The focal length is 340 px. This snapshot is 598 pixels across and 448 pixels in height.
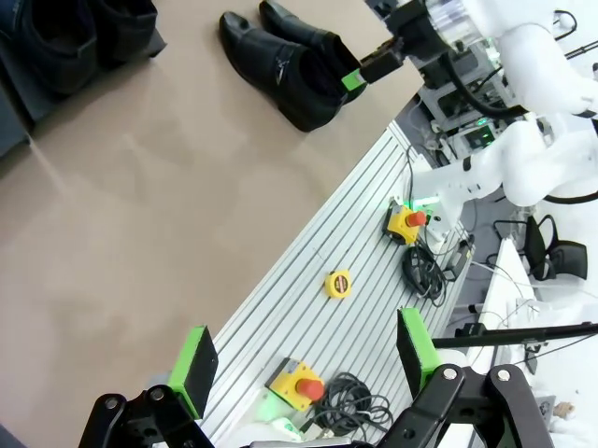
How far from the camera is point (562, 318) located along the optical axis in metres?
0.92

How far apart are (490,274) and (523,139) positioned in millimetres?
2380

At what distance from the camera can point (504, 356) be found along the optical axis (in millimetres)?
944

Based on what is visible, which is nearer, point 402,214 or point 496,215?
point 402,214

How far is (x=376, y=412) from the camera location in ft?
2.41

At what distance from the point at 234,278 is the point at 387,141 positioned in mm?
675

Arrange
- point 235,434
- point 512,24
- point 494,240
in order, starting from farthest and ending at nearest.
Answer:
point 494,240, point 235,434, point 512,24

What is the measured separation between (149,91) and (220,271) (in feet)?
0.94

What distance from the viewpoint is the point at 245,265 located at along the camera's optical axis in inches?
19.05

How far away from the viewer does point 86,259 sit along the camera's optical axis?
35.8 centimetres

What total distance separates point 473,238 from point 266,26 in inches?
36.95

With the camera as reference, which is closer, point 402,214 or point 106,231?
point 106,231

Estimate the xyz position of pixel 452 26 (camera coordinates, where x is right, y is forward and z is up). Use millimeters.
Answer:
(199, 358, 264)

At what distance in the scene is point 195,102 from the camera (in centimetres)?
48.1

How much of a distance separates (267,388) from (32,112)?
0.60 metres

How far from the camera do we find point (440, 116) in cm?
243.0

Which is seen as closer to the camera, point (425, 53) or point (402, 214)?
point (425, 53)

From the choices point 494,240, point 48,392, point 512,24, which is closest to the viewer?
point 48,392

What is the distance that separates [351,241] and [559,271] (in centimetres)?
268.5

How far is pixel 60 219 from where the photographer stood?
346 mm

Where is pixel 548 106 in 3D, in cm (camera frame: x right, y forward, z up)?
(31.8, 33.4, 15.7)

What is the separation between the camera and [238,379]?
0.58 m

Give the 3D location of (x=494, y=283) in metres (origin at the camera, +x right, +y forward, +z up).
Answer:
(0.643, 0.990, -0.180)
